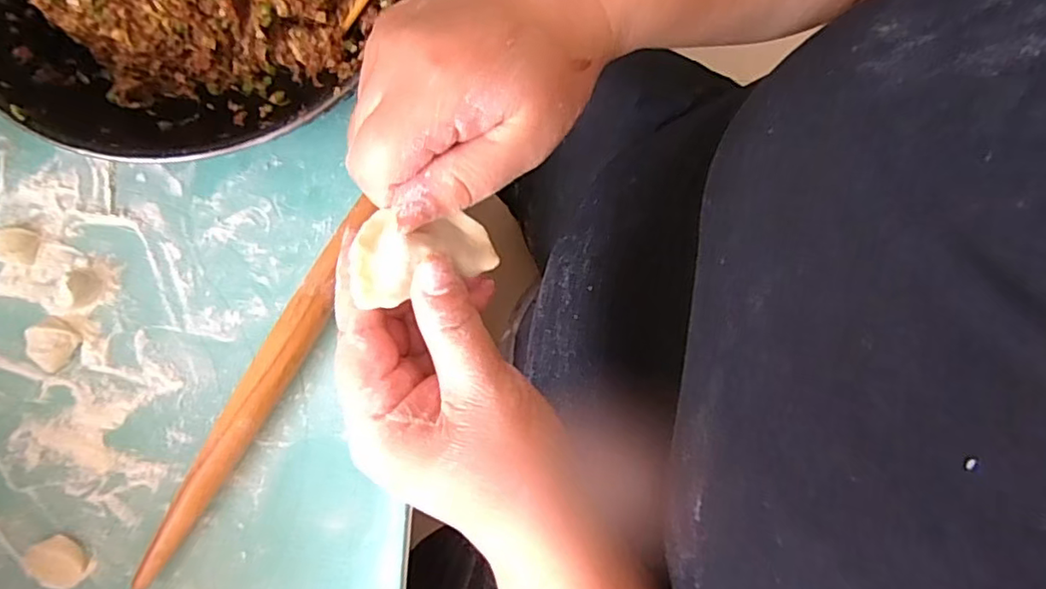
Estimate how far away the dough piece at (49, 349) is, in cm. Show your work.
Endpoints: (23, 341), (83, 341)
Physical span ≈ 3.8 cm
Span in pixels = 83 − 23 = 60 px
Focal length ≈ 600 px
Depth = focal length × physical span / span in pixels = 600 × 3.8 / 60 = 38.0 cm
